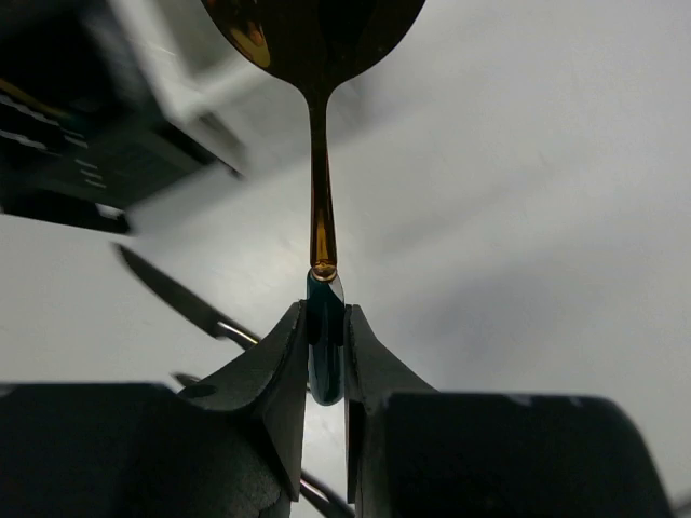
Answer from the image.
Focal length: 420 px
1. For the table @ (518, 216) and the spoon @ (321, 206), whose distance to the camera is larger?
The table
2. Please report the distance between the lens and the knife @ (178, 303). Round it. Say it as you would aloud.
Thirty-four centimetres
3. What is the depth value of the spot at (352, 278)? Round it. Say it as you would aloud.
Thirty-three centimetres
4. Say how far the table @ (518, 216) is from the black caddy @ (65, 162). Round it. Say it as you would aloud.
Thirty centimetres
